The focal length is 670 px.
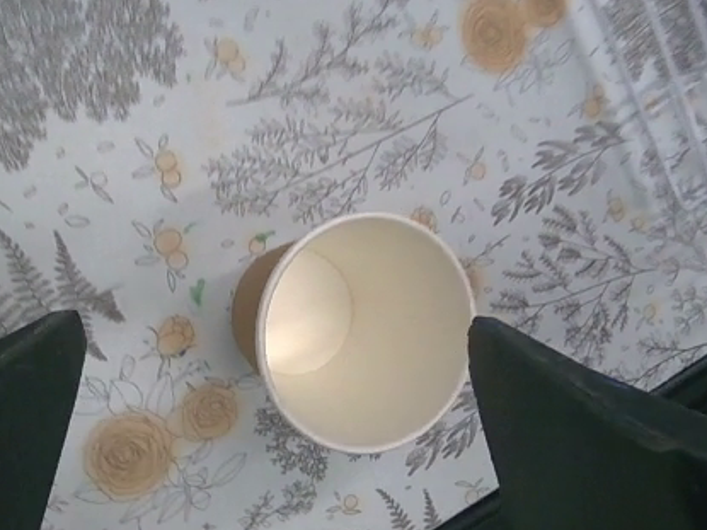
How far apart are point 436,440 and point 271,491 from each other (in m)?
0.095

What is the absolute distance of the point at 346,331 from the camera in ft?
1.112

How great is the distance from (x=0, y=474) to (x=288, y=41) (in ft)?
0.870

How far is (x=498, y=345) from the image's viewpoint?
0.135 m

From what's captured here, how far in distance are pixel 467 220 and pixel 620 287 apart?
11.5 centimetres

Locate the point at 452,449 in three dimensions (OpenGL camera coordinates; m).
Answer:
(0.052, -0.099, -0.370)

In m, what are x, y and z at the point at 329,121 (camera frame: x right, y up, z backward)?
(-0.012, 0.072, -0.335)

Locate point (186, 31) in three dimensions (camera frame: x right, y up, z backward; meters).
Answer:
(-0.078, 0.109, -0.303)

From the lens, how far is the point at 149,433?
30.0 centimetres

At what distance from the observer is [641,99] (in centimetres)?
42.1

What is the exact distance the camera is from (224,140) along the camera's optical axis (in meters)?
0.312

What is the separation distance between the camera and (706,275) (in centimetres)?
44.9

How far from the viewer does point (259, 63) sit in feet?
1.045

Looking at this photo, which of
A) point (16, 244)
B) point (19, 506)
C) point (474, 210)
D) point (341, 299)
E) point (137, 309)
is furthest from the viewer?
point (474, 210)

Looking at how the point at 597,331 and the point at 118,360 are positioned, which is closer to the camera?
the point at 118,360

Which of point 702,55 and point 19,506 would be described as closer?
point 19,506

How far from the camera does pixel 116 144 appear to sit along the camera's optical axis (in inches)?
11.44

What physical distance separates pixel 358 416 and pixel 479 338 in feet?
0.436

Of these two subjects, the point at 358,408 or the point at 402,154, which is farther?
the point at 402,154

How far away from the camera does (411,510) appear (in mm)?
360

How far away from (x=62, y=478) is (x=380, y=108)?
9.22 inches

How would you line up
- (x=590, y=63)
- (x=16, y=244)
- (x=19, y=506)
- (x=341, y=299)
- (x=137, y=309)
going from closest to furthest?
(x=19, y=506), (x=16, y=244), (x=137, y=309), (x=341, y=299), (x=590, y=63)

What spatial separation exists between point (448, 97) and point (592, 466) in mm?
292
